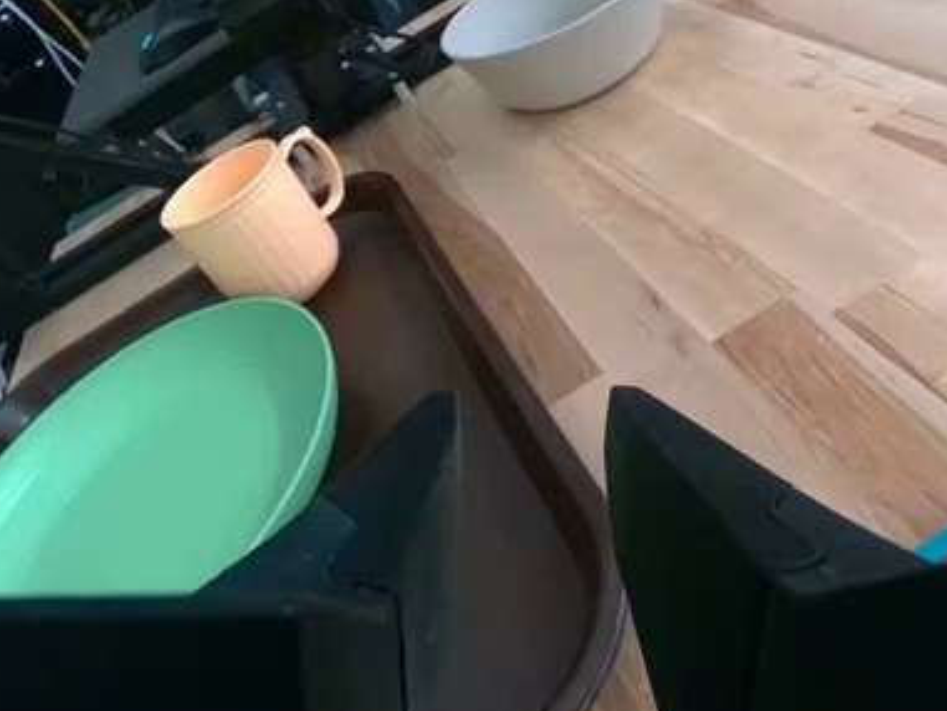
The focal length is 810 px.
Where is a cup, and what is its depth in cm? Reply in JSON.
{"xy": [242, 215], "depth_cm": 47.9}
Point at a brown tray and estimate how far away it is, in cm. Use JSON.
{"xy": [533, 617], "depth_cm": 28.6}
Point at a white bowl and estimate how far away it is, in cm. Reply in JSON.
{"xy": [555, 53], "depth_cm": 52.1}
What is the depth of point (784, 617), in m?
0.057
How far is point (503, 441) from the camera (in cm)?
35.8
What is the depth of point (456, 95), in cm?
68.3
